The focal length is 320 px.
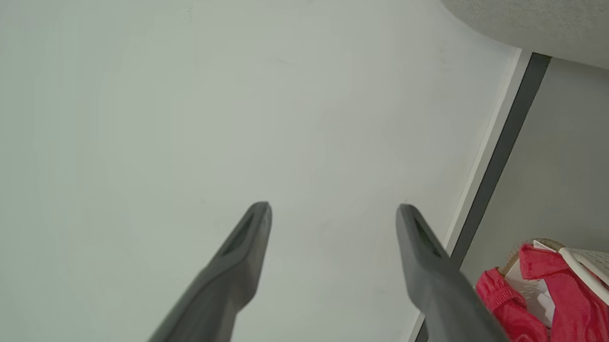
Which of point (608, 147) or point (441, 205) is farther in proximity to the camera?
point (441, 205)

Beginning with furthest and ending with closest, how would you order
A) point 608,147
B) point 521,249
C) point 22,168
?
point 22,168 → point 608,147 → point 521,249

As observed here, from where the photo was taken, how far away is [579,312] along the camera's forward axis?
0.331m

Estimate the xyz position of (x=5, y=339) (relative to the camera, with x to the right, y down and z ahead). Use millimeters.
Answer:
(-723, 407, 768)

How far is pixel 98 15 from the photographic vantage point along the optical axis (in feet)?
1.610

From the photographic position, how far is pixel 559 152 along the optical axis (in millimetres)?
511

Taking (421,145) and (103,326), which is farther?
(103,326)

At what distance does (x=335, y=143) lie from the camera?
60.2 cm

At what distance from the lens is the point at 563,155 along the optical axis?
50.3cm

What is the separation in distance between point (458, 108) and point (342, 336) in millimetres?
678

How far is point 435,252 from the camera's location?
8.1 centimetres

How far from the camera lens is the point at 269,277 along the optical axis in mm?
743

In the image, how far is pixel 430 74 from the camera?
553mm

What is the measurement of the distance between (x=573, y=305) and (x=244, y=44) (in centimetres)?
58.4

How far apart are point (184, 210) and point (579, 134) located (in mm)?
723

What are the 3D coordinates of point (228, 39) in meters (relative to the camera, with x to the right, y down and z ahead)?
(-0.117, -0.203, 0.515)

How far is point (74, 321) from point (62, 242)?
0.243 m
